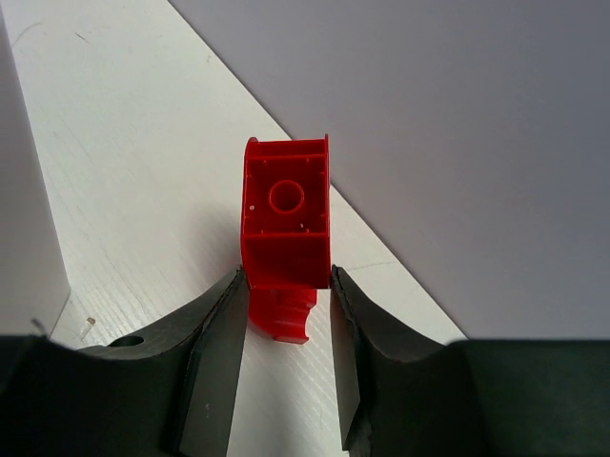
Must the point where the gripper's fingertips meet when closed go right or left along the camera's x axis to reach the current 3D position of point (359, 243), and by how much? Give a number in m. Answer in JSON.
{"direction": "right", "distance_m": 0.042}

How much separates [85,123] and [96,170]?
35mm

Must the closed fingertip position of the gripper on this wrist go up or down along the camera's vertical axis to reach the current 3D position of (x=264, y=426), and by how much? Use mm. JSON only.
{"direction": "down", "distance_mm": 71}

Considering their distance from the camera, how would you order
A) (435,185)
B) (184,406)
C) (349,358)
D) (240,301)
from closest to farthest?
(184,406), (349,358), (240,301), (435,185)

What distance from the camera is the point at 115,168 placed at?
0.677 feet

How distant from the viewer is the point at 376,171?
23.6 cm

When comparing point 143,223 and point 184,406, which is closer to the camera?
point 184,406

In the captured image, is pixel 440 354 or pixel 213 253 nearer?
pixel 440 354

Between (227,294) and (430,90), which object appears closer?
(227,294)

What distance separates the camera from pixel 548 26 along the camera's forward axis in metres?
0.153

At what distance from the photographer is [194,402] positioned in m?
0.075

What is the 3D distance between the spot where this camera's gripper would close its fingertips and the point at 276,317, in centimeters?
3.5

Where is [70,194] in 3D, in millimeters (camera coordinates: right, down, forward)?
(-121, -20, 190)

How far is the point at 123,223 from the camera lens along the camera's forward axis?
7.58 inches

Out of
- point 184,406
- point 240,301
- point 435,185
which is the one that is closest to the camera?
point 184,406

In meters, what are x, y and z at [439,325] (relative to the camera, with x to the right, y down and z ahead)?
(0.085, 0.058, 0.236)

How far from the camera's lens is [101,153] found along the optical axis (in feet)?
0.682

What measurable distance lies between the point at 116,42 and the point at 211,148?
105 mm

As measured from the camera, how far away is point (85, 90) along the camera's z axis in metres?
0.225

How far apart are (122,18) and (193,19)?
51mm

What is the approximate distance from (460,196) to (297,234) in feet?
0.381

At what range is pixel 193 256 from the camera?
7.79 inches

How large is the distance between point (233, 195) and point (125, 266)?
0.245 feet

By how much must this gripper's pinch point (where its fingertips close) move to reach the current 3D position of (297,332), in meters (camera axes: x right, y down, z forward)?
(0.003, 0.030, 0.027)

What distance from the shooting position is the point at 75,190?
7.54 inches

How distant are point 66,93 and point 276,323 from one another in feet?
0.604

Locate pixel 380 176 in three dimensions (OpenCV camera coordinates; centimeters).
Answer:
(4.7, -3.6, 23.5)
